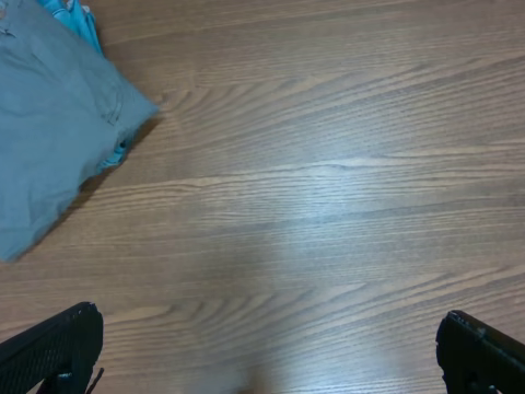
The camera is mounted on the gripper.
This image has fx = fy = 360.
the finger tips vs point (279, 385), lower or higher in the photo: higher
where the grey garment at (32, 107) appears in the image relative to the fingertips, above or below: above
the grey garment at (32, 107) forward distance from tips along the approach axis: 33.0cm
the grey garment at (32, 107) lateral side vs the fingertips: left
